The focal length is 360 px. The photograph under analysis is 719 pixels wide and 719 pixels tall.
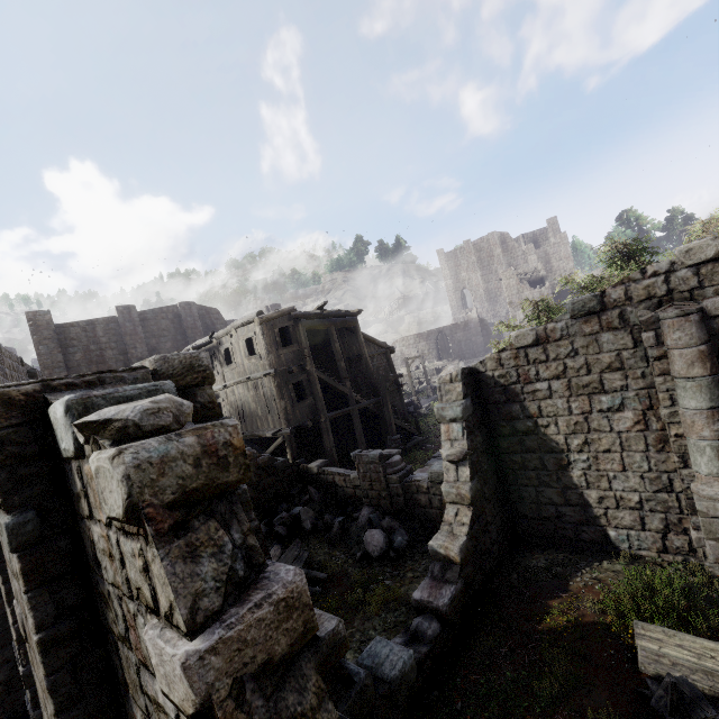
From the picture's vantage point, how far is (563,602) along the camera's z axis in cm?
764

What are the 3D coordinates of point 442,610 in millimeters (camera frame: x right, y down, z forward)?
(1638, 4982, 7133)

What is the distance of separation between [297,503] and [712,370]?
13.6 metres

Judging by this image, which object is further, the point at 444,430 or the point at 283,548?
the point at 283,548

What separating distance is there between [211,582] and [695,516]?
9853 mm

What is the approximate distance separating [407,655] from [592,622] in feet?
12.5

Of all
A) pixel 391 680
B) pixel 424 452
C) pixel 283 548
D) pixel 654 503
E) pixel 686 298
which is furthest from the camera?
pixel 424 452

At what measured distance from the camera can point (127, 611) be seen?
2.48 meters

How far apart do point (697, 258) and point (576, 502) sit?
6152 mm

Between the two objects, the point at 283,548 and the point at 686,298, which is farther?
the point at 283,548

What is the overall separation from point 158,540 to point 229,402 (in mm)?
18980

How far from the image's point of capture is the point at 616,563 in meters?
8.50

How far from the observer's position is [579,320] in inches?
339

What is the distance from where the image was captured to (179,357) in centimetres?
439

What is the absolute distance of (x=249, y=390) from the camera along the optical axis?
1841cm

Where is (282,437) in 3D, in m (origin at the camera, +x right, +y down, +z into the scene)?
(-3.66, 3.71, 17.08)

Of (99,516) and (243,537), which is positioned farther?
(99,516)

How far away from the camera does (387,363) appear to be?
2703 cm

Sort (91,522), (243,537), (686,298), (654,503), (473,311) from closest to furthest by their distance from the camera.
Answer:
(243,537) < (91,522) < (686,298) < (654,503) < (473,311)

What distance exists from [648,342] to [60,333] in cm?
3185

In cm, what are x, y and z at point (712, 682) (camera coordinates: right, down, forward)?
(511, 467, 520)

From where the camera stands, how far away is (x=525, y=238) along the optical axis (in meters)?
69.1

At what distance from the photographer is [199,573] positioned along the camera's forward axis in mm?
1999
